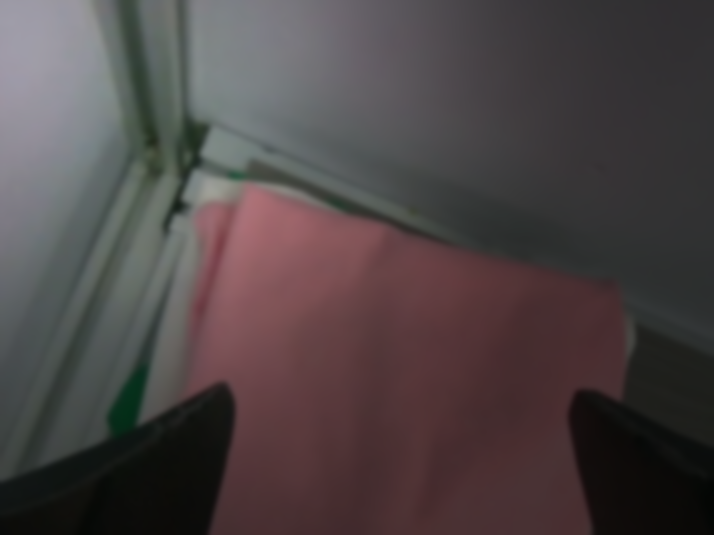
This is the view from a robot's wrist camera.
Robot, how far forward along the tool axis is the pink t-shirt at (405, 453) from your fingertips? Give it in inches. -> 1.4
